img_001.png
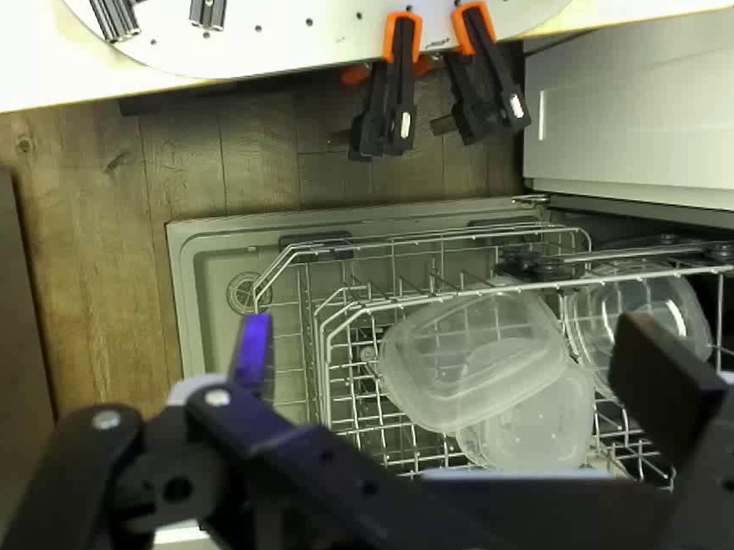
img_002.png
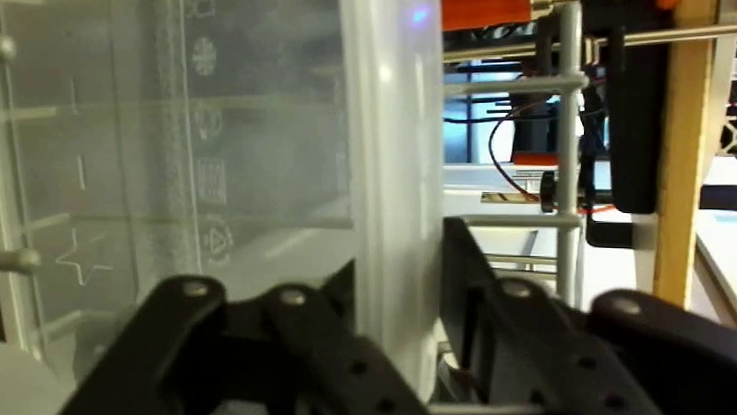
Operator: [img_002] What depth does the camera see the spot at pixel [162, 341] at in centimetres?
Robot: I'd say 10.7 centimetres.
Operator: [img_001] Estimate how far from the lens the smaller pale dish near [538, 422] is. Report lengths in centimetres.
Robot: That's 75.7 centimetres.
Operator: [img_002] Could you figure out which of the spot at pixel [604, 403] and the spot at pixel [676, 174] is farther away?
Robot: The spot at pixel [676, 174], I'd say.
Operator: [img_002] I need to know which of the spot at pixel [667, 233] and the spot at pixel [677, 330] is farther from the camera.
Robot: The spot at pixel [667, 233] is further.
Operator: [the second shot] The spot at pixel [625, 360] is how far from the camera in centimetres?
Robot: About 10.3 centimetres.
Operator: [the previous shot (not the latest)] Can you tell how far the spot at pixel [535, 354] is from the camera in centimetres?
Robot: It's roughly 71.5 centimetres from the lens.
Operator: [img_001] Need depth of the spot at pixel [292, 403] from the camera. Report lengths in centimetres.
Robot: The spot at pixel [292, 403] sits about 112.1 centimetres away.
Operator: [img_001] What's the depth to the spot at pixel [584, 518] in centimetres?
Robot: Roughly 8.9 centimetres from the viewpoint.
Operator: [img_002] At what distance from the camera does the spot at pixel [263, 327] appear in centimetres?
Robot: Maybe 12.1 centimetres.
